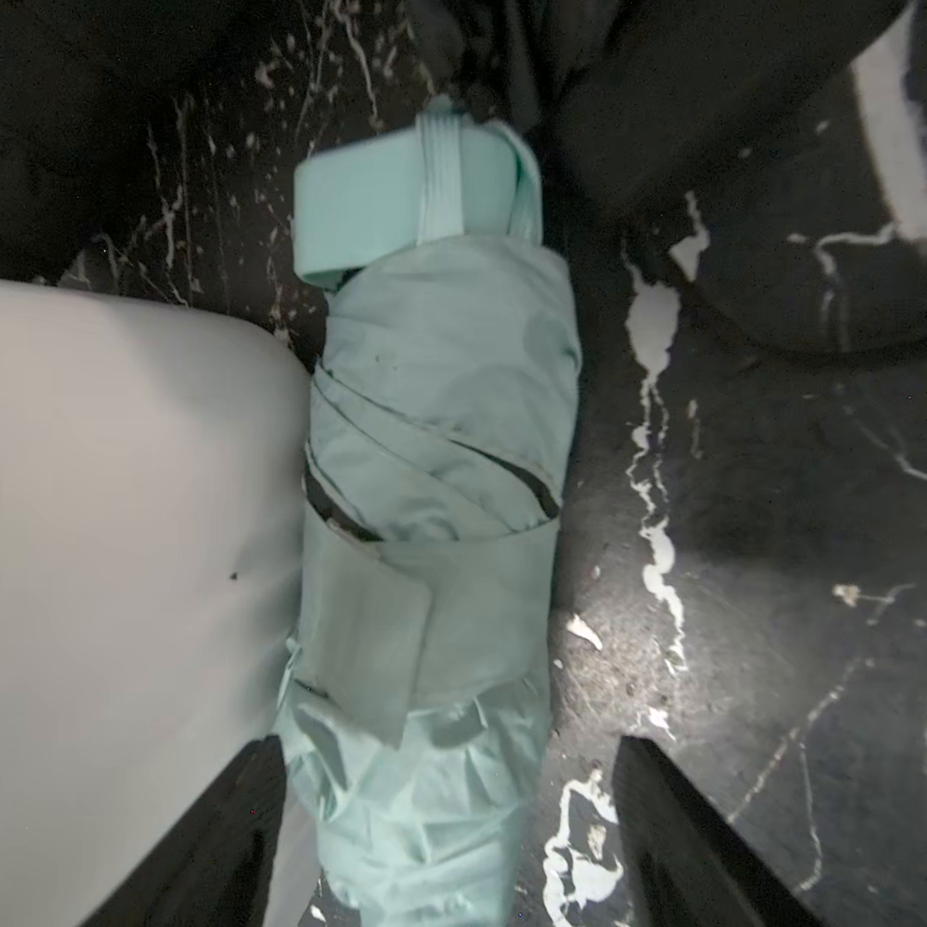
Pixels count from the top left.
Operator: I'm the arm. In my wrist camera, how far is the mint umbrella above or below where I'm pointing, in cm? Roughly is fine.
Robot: 4 centimeters up
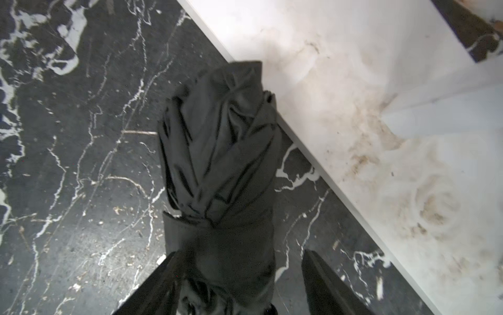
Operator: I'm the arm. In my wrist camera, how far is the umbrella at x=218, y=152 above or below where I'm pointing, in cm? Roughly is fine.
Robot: 5 centimeters up
